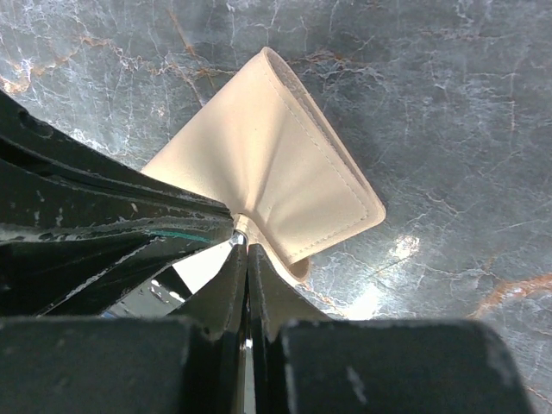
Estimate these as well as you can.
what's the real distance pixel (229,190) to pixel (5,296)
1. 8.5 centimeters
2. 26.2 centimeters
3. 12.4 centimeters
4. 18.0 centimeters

1.

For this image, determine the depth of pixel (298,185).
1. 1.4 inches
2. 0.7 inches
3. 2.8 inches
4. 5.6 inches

4.

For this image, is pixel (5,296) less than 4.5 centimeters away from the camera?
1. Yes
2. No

2.

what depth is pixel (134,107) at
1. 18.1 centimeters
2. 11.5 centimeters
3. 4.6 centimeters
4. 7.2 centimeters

1.

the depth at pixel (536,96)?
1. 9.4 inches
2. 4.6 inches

2.

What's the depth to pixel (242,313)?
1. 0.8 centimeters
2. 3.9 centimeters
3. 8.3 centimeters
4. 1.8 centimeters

3.

